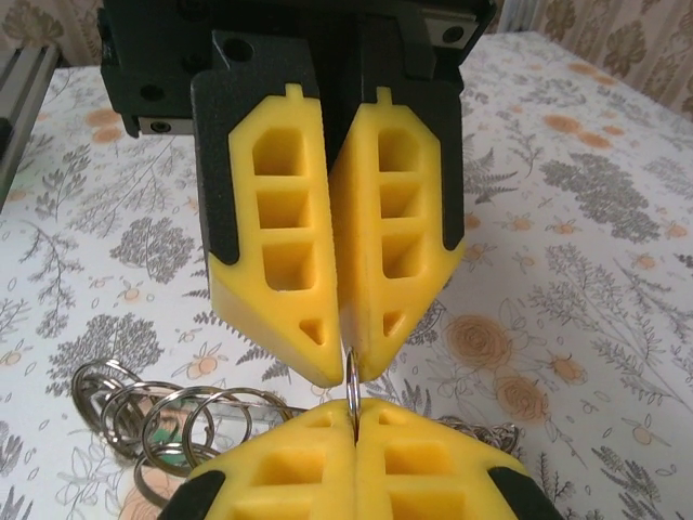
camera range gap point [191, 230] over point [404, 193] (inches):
8.9
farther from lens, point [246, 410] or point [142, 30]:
point [246, 410]
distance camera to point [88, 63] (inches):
23.4
